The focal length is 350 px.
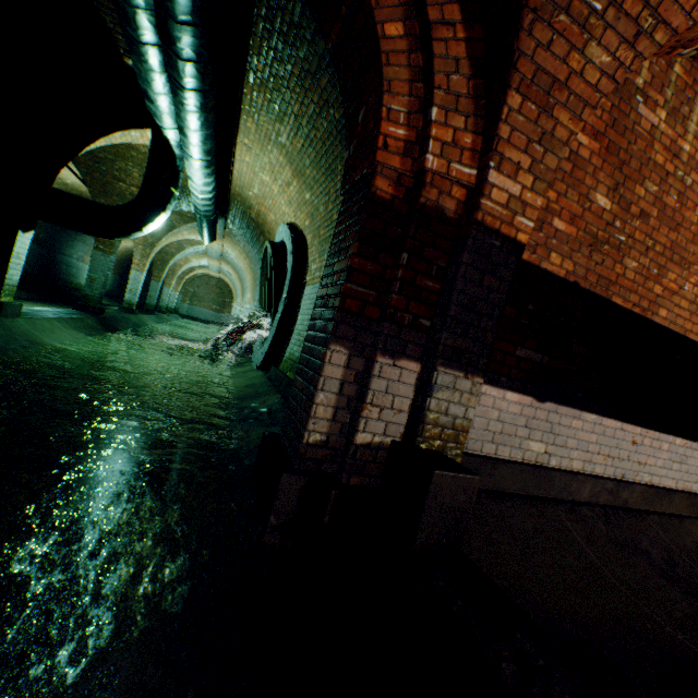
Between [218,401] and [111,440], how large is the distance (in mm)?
1976

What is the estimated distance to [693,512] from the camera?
3846mm

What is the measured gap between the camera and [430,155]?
2.27 m

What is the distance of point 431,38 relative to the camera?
220 cm

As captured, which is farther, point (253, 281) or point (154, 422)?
point (253, 281)

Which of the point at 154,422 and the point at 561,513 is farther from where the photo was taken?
the point at 154,422

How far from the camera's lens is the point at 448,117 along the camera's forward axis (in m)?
2.28

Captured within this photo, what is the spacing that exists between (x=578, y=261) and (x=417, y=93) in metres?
1.91

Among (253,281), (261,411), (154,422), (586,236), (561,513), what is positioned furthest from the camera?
(253,281)

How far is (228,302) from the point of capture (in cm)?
3475

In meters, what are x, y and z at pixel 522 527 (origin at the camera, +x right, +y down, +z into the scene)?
(1.24, 1.27, 2.48)

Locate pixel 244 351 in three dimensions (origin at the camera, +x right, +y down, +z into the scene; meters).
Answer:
(-3.48, 0.09, 11.66)

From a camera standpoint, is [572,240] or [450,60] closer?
[450,60]

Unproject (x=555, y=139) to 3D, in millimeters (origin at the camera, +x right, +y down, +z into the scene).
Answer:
(1425, -1448, 2406)

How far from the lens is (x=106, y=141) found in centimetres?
658

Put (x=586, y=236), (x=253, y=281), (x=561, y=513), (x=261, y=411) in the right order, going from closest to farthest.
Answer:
1. (x=561, y=513)
2. (x=586, y=236)
3. (x=261, y=411)
4. (x=253, y=281)

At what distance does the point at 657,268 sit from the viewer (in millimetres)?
3383

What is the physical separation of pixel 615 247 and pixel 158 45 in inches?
214

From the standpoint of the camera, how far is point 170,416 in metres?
4.54

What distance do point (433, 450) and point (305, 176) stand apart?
17.4 feet

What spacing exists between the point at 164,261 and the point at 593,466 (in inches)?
835

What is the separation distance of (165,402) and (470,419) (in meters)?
4.36

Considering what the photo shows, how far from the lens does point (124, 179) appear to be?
31.3ft
